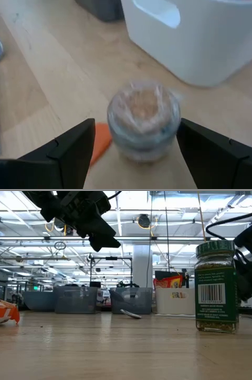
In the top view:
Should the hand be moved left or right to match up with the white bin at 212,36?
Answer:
Right
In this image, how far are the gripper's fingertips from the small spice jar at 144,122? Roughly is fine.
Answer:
0.03 m
